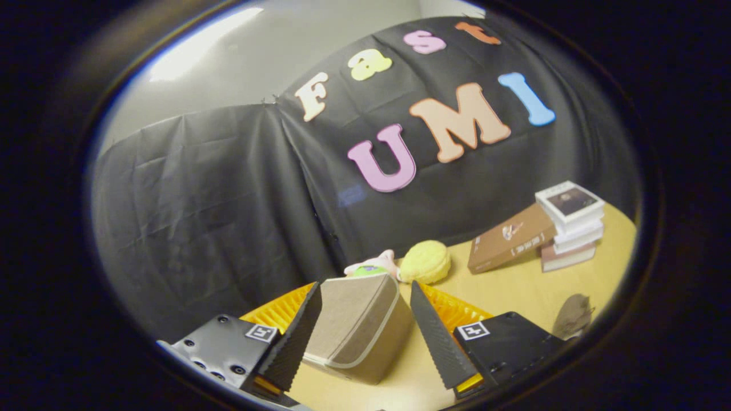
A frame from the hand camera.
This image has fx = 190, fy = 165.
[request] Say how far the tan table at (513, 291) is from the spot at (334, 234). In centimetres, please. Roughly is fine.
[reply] 93cm
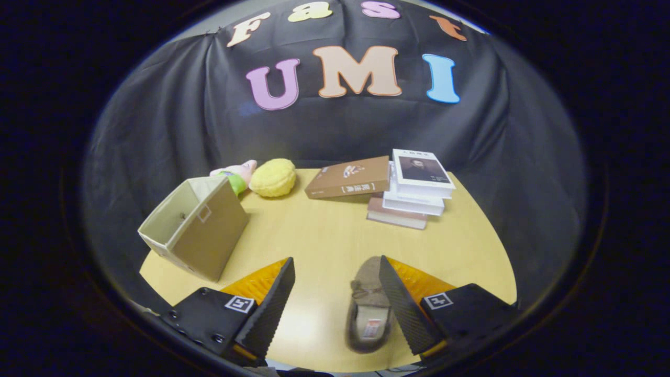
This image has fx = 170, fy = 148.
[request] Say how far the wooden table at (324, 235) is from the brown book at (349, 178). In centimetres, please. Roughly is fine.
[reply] 21cm
